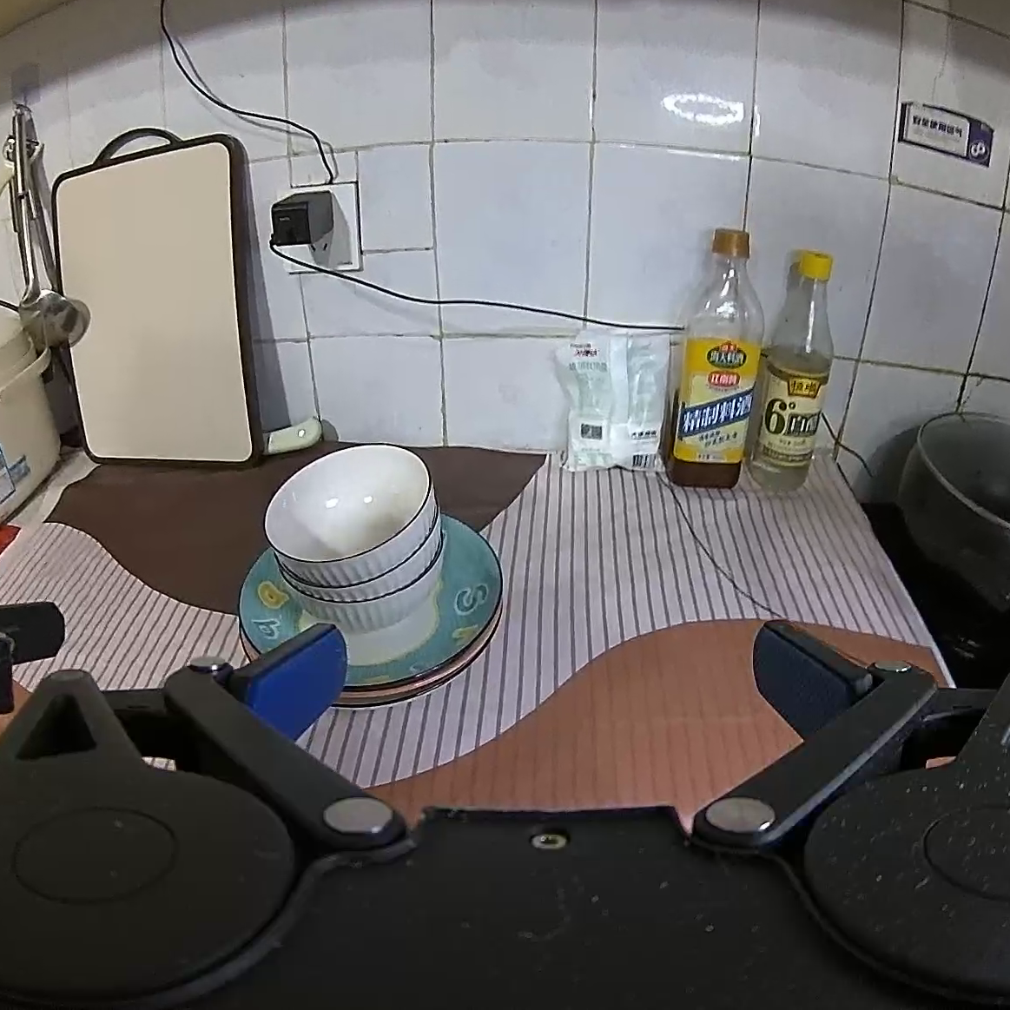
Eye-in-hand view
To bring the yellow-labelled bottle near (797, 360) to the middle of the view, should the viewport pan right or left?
right
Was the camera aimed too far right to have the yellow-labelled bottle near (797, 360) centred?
no
